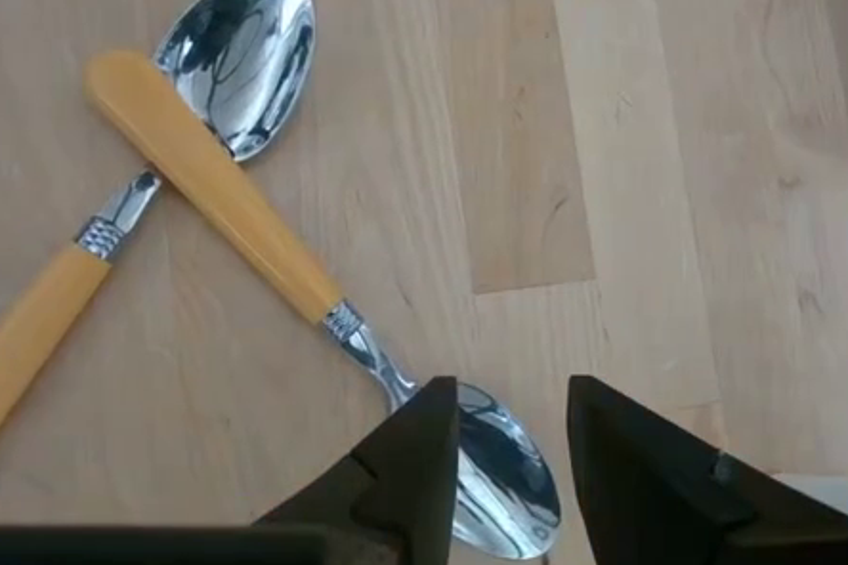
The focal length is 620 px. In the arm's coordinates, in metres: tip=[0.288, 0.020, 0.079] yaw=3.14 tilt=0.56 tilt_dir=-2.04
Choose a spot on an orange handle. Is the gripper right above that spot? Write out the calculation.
Orange handle: at (132, 92)
Spot straight below the gripper: (409, 387)
Error right in the image ≈ -0.083 m
Error up in the image ≈ 0.082 m
Image right, in the arm's axes = (cos(yaw), sin(yaw)) = (cos(3.14), sin(3.14)) = (-1.000, 0.002)
Image up, in the arm's axes = (-sin(yaw), cos(yaw)) = (-0.002, -1.000)
Move = error right × image right + error up × image up = -0.083 × (-1.000, 0.002) + 0.082 × (-0.002, -1.000) = (0.083, -0.082) m
Goal = tip + move = (0.288, 0.020) + (0.083, -0.082) = (0.371, -0.062) m
Distance to move = √(0.083² + (-0.082)²) = 0.117 m
Lined up (within 0.02 m)? 0.117 ≥ 0.02, so no
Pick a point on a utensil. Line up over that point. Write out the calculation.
Utensil: at (507, 520)
Spot straight below the gripper: (409, 387)
Error right in the image ≈ 0.024 m
Error up in the image ≈ -0.037 m
Image right, in the arm's axes = (cos(yaw), sin(yaw)) = (cos(3.14), sin(3.14)) = (-1.000, 0.002)
Image up, in the arm's axes = (-sin(yaw), cos(yaw)) = (-0.002, -1.000)
Move = error right × image right + error up × image up = 0.024 × (-1.000, 0.002) + (-0.037) × (-0.002, -1.000) = (-0.024, 0.037) m
Goal = tip + move = (0.288, 0.020) + (-0.024, 0.037) = (0.264, 0.057) m
Distance to move = √((-0.024)² + 0.037²) = 0.044 m
Lined up to begin with (within 0.02 m)? 0.044 ≥ 0.02, so no
